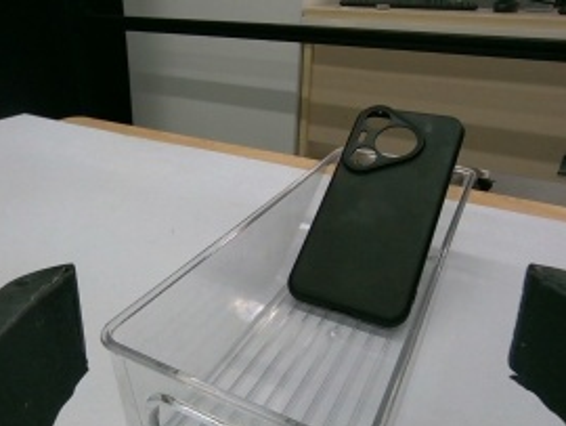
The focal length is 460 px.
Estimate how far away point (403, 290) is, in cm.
27.1
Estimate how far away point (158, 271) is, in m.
0.328
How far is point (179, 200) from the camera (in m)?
0.436
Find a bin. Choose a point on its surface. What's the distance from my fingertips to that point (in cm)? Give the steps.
Where the fingertips would meet: pixel (290, 278), depth ≈ 11.2 cm
Bin: pixel (294, 357), depth ≈ 25.1 cm
Ahead = object depth − fingertip depth = 25.1 − 11.2 = 13.9 cm
Right of the fingertips ≈ 1.3 cm
Down from the fingertips ≈ 5.2 cm
Total distance = √(ahead² + right² + down²) = √(13.9² + 1.3² + 5.2²) = 14.9 cm
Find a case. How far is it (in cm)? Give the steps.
Location: (378, 217)
Edges: (325, 192), (434, 228)
Span in the image = √((434 − 325)² + (228 − 192)²) = 115 px
True span ≈ 7.6 cm
Depth = focal length × true span ÷ span in the image = 460 × 7.6 ÷ 115 = 30.4 cm
